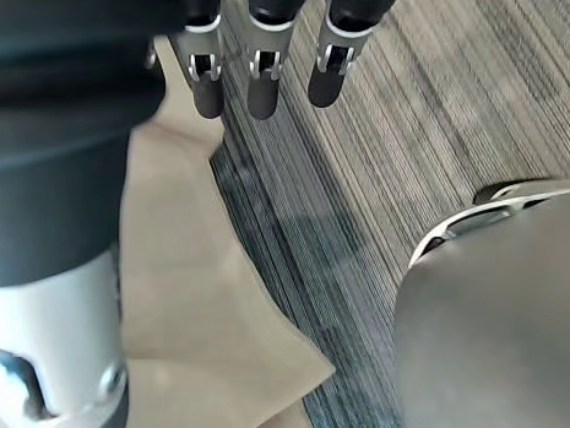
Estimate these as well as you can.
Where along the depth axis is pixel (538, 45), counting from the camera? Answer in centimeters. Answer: 53.2
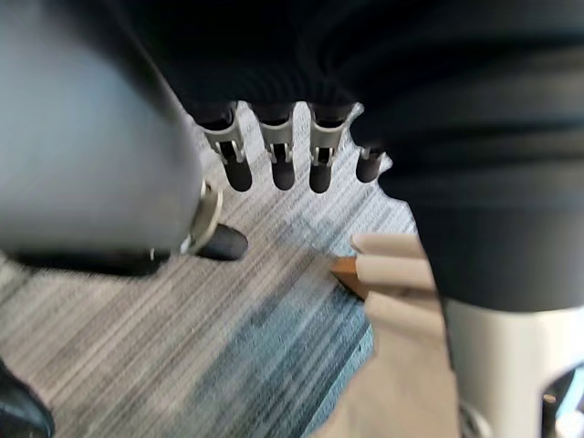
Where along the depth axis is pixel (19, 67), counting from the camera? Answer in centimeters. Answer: 8.1
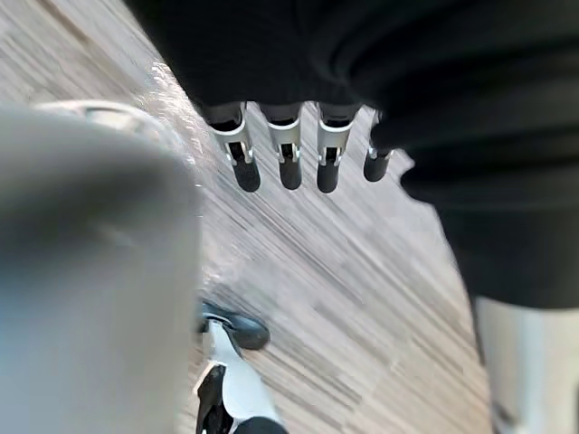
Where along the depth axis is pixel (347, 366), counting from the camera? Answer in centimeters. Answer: 66.5
